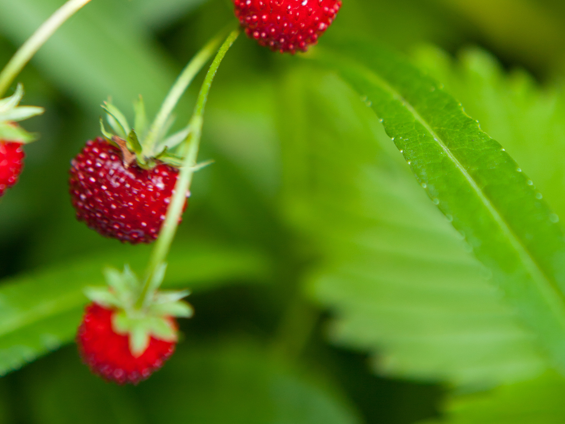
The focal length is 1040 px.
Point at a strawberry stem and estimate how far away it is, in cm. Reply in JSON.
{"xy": [183, 175], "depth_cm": 10.3}
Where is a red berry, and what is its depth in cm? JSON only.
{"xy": [119, 193], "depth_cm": 11.0}
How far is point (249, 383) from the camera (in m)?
0.163
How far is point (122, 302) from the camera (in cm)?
11.2
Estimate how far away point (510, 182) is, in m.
0.102
